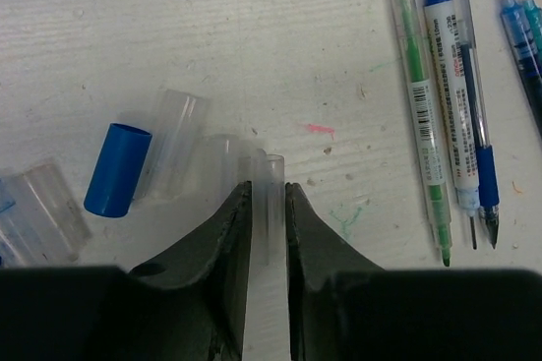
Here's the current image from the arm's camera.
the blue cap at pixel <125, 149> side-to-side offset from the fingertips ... 0.05 meters to the left
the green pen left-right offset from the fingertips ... 0.06 meters to the right
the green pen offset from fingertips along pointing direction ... 0.04 meters
